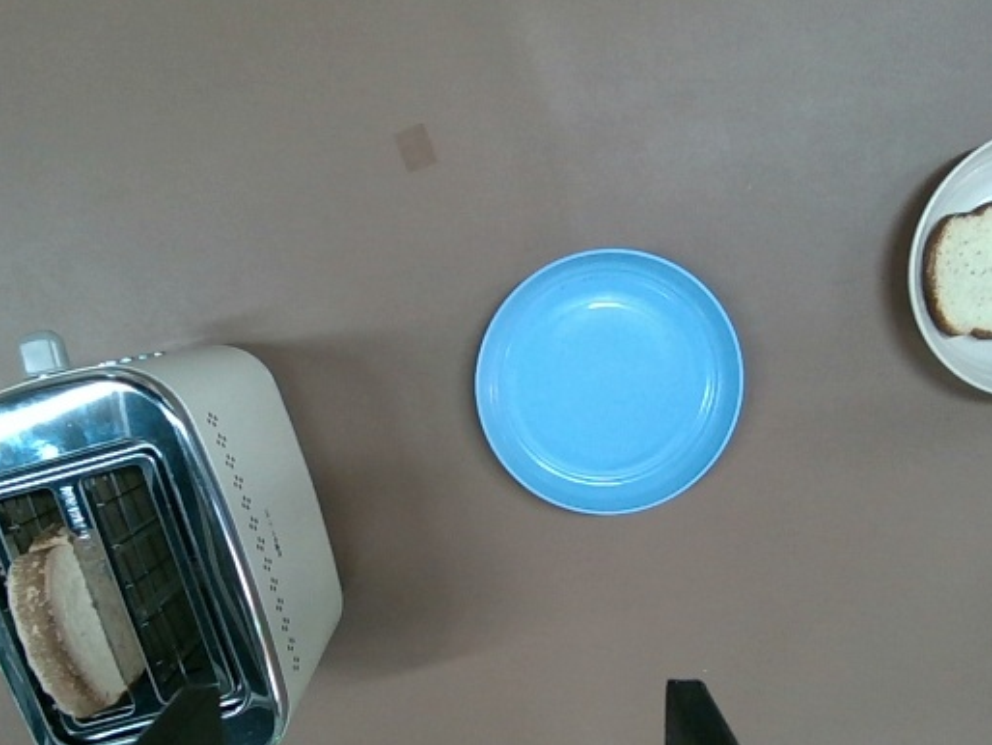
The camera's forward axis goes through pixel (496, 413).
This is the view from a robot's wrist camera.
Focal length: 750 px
**Estimate the camera-relative 3D coordinates of the toaster. Units: cm. Axes: x forward, y left, z up.**
40.4, 18.1, -2.4

